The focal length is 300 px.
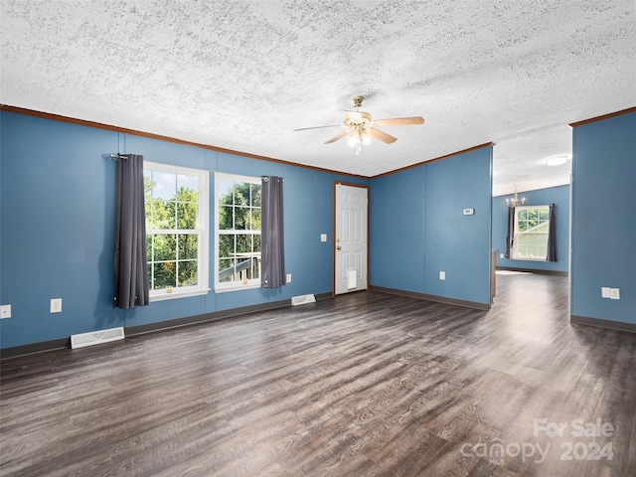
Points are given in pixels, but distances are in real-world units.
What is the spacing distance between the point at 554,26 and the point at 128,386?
13.8 ft

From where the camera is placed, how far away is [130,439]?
5.97ft

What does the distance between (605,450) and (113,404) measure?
3.16m

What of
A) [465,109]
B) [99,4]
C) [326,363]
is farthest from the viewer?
[465,109]

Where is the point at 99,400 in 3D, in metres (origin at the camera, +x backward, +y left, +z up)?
(-2.25, 1.63, -1.22)

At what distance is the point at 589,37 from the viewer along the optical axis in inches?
88.1

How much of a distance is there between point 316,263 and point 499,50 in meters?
4.23

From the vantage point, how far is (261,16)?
6.42 feet

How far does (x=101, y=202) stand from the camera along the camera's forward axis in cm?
353

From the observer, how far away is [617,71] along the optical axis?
273cm

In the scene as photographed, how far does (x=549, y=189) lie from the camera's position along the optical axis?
9.47m

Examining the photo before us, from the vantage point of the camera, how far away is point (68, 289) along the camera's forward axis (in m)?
3.32

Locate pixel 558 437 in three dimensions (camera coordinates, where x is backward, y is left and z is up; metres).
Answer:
(-1.81, -1.46, -1.20)

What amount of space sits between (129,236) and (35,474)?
248 centimetres

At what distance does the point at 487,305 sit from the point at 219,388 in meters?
4.34

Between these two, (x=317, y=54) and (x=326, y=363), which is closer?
(x=317, y=54)

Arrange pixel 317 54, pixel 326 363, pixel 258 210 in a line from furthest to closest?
pixel 258 210 > pixel 326 363 > pixel 317 54

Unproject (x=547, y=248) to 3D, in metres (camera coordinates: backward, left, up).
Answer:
(-9.41, -7.18, -0.33)

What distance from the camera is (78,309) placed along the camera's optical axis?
11.1ft

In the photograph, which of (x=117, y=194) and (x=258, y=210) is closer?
(x=117, y=194)

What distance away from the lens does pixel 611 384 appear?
246 centimetres

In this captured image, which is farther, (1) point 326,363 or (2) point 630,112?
(2) point 630,112

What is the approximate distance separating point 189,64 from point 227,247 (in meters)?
2.76
